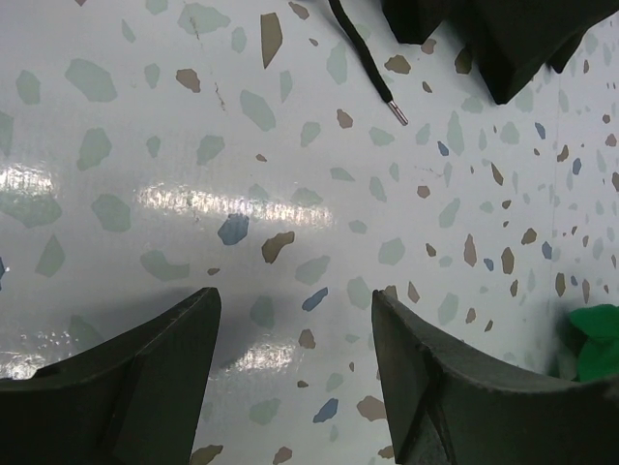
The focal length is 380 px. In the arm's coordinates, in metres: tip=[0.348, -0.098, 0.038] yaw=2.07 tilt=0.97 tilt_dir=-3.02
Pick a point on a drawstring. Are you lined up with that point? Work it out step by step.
Drawstring: pixel (368, 60)
Spot straight below the gripper: (266, 290)
Offset right in the image ≈ 0.054 m
Offset up in the image ≈ 0.118 m
Image right, in the arm's axes = (cos(yaw), sin(yaw)) = (cos(2.07), sin(2.07)) = (-0.479, 0.878)
Image up, in the arm's axes = (-sin(yaw), cos(yaw)) = (-0.878, -0.479)
Move = offset right × image right + offset up × image up = 0.054 × (-0.479, 0.878) + 0.118 × (-0.878, -0.479) = (-0.129, -0.009) m
Target = tip + move = (0.348, -0.098) + (-0.129, -0.009) = (0.219, -0.107) m
Length of the move = √((-0.129)² + (-0.009)²) = 0.129 m
Lined up (within 0.02 m)? 0.129 ≥ 0.02, so no
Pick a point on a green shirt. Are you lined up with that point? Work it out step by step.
Green shirt: pixel (599, 334)
Spot straight below the gripper: (266, 290)
Offset right in the image ≈ 0.244 m
Offset up in the image ≈ -0.043 m
Image right, in the arm's axes = (cos(yaw), sin(yaw)) = (cos(2.07), sin(2.07)) = (-0.479, 0.878)
Image up, in the arm's axes = (-sin(yaw), cos(yaw)) = (-0.878, -0.479)
Move = offset right × image right + offset up × image up = 0.244 × (-0.479, 0.878) + (-0.043) × (-0.878, -0.479) = (-0.079, 0.235) m
Target = tip + move = (0.348, -0.098) + (-0.079, 0.235) = (0.269, 0.137) m
Length of the move = √((-0.079)² + 0.235²) = 0.248 m
Lined up (within 0.02 m)? 0.248 ≥ 0.02, so no
